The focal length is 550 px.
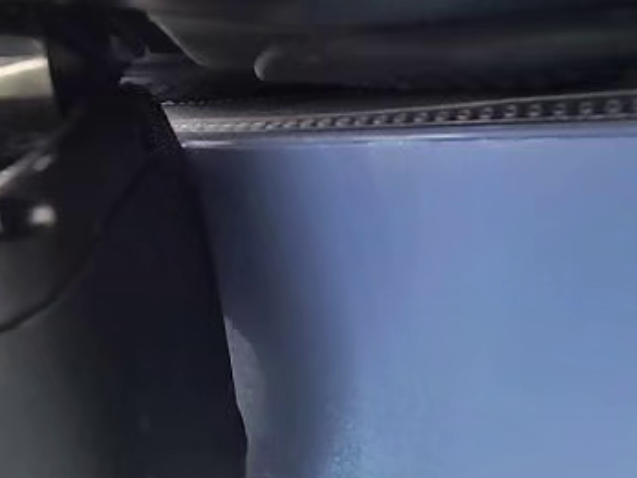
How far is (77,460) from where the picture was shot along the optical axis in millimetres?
58

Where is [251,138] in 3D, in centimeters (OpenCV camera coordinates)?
(-0.9, -1.4, 7.7)

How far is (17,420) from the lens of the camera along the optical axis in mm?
54

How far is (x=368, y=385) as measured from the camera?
0.291ft

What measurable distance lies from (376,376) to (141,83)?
0.056m

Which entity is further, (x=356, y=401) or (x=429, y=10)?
(x=356, y=401)

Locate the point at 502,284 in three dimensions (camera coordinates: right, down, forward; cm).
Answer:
(2.4, 0.6, 7.4)

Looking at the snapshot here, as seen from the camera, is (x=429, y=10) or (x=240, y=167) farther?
(x=240, y=167)

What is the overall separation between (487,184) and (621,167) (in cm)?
1.4

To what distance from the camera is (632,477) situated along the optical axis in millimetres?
89

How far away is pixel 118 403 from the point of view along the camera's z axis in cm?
6.1

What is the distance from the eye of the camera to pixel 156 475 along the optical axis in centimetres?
6.8

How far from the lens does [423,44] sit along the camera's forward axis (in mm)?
65

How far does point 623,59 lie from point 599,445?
0.056m

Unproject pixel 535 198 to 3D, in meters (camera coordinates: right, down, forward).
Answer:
(0.026, -0.005, 0.069)

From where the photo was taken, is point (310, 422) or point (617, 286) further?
point (310, 422)

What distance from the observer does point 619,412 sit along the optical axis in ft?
0.273

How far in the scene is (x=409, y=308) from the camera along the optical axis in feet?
0.262

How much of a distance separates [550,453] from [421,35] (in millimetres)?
68

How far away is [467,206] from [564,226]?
1.1 cm

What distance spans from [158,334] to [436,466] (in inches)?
2.08
